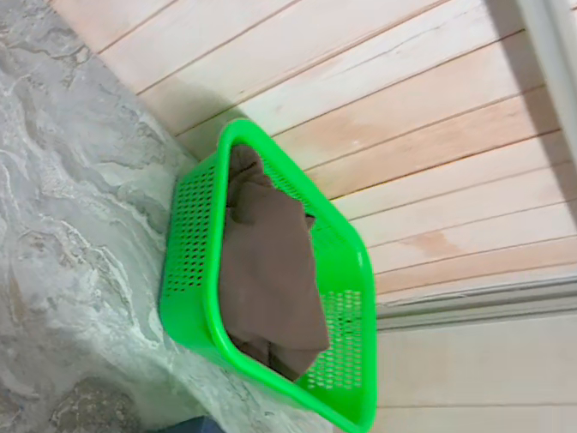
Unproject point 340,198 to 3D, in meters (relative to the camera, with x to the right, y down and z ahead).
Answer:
(0.059, -0.020, 0.840)

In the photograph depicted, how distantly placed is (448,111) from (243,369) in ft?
1.163

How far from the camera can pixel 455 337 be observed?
99.4 cm

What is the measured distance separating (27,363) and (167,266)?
20.6cm

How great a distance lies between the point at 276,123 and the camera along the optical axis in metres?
0.732

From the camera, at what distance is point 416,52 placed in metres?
0.659

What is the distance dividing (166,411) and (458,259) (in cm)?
51.4

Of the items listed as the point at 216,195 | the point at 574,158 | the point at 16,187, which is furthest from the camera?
the point at 574,158

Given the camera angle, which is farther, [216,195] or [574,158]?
[574,158]

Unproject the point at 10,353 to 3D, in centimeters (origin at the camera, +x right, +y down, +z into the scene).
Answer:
(-22.6, 10.6, 42.9)

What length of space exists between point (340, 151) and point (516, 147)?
0.184 meters

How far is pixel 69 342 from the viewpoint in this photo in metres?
0.488

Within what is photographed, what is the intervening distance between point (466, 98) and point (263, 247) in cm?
27.0

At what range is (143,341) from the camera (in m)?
0.576

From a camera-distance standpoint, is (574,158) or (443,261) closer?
(574,158)

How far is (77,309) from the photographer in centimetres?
50.5

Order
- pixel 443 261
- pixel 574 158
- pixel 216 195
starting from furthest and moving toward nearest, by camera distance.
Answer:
pixel 443 261 → pixel 574 158 → pixel 216 195

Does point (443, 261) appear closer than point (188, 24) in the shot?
No

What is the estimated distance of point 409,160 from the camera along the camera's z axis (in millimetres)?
780

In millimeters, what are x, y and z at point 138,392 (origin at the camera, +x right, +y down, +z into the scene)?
(-149, 165, 554)

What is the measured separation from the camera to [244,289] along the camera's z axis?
0.611m

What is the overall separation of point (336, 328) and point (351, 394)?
0.298 feet

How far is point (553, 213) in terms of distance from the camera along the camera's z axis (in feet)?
2.786
